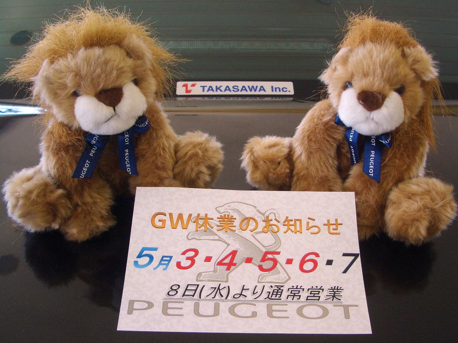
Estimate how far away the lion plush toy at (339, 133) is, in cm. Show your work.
Opposite edges: (363, 14), (362, 240)
Real size ~ 19.2 cm
Size in pixels = sqrt((363 - 362)**2 + (240 - 14)**2) = 226 px
Focal length ~ 540 px
Depth = focal length * real size / size in pixels = 540 * 19.2 / 226 = 45.9 cm
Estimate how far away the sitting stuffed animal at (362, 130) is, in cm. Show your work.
Opposite edges: (363, 14), (363, 239)
Real size ~ 19.1 cm
Size in pixels = 239 - 14 = 225 px
Depth = focal length * real size / size in pixels = 540 * 19.1 / 225 = 45.8 cm
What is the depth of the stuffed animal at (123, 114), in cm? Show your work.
Opposite edges: (86, 8), (86, 240)
Real size ~ 19.7 cm
Size in pixels = 240 - 8 = 232 px
Depth = focal length * real size / size in pixels = 540 * 19.7 / 232 = 45.9 cm
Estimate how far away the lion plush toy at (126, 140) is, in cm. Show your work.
Opposite edges: (82, 10), (82, 241)
Real size ~ 19.7 cm
Size in pixels = 241 - 10 = 231 px
Depth = focal length * real size / size in pixels = 540 * 19.7 / 231 = 46.1 cm
